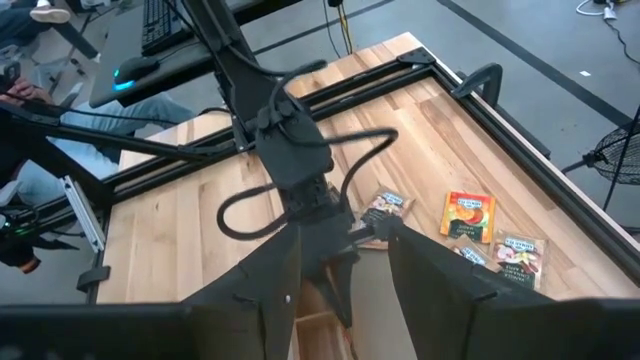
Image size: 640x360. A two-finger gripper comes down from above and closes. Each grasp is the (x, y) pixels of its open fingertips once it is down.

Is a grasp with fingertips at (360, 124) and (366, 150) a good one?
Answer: No

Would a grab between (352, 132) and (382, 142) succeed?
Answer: Yes

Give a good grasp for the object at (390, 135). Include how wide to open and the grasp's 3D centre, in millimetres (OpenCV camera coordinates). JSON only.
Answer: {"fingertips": [[348, 132], [379, 142]], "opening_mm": 53, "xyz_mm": [68, -66, 478]}

